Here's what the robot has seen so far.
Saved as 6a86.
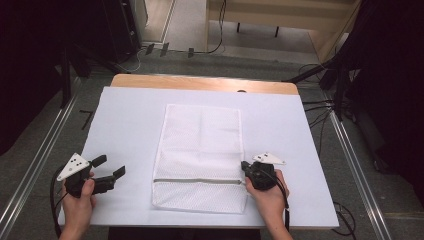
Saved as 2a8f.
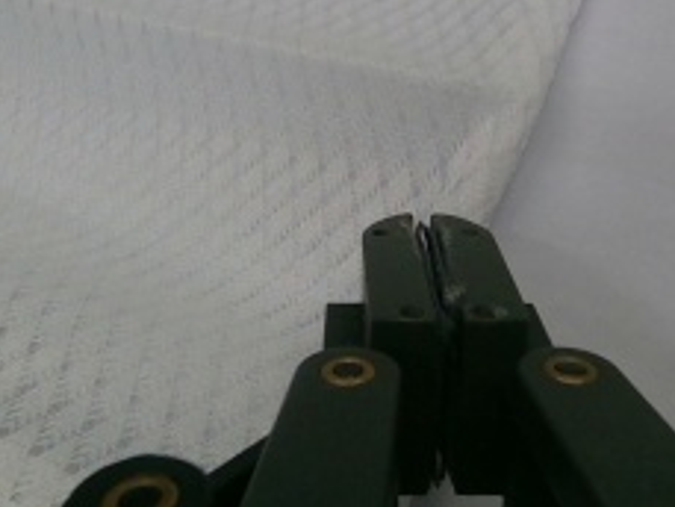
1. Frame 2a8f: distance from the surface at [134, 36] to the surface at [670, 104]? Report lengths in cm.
13.0
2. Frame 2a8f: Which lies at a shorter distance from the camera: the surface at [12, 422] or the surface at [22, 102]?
surface at [12, 422]
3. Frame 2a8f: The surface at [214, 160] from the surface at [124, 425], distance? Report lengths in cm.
5.6
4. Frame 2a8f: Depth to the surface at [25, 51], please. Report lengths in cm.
18.1
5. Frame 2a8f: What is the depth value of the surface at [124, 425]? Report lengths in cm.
10.3
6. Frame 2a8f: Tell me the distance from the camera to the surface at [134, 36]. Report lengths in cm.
16.9
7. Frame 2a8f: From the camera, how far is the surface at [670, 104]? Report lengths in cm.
12.3
